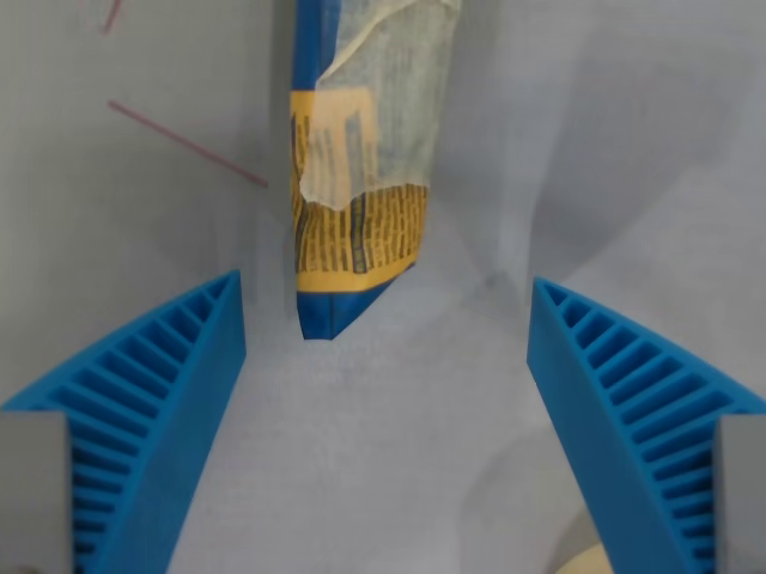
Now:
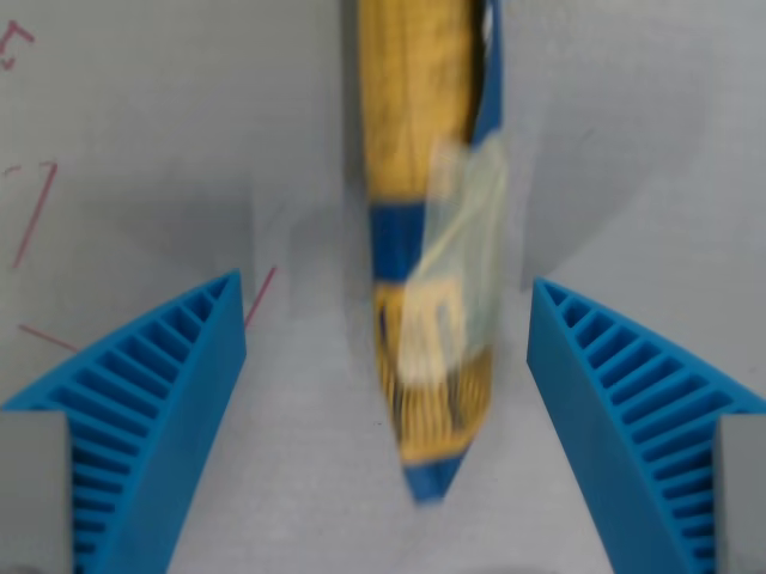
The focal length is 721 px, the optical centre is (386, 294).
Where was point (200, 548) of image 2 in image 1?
[293, 374]
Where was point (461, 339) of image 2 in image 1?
moved
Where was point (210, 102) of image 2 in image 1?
out of view
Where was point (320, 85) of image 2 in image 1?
out of view
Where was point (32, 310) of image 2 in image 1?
[124, 85]
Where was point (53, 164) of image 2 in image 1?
out of view
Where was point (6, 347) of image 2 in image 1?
[94, 129]
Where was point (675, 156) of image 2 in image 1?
out of view
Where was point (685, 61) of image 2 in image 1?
out of view
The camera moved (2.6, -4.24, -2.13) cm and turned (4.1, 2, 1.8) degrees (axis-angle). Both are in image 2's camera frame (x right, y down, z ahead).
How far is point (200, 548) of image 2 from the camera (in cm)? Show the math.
Match in image 1: (293, 374)
Lens distortion: small
Corrected for the turn = (293, 374) rotated by (-4.1, -2, -1.8) degrees = (270, 431)
Shift in y = 431 - 548 = -117 px
Pixels from centre = 431 - 294 = 137 px
Depth = (focal length * move down - pixels from centre * move ahead) / shift = (721 * (-4.24) - 137 * (-2.13)) / (-117) = (-3057.04 - (-291.81)) / (-117) = -2765.23 / (-117) = 23.6 cm
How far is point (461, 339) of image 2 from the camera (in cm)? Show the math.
Match in image 1: it moved, so can't triangulate
Estimated depth: about 17.2 cm
